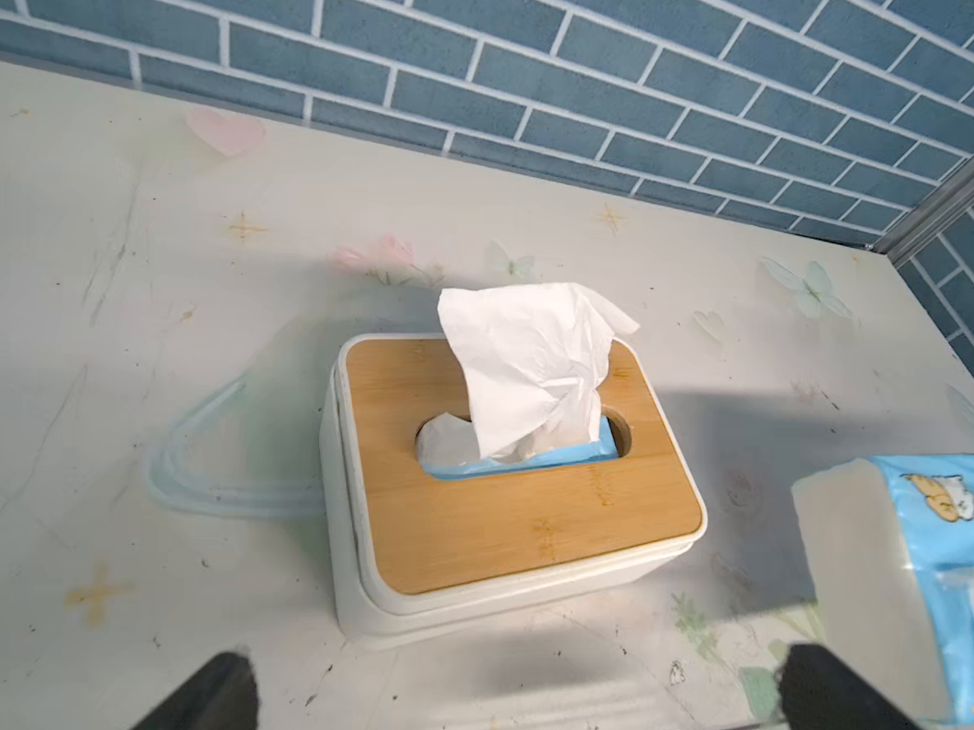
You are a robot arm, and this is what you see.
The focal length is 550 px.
If a caption for this image read 'the bamboo lid at column 517, row 499 is on the left, the pack at column 945, row 524 is on the right', would the caption contain an error? -> no
Would a hand coming straight in from the left edge of the frame pass the pack at column 945, row 524's horizontal position before reaching the bamboo lid at column 517, row 499's? -> no
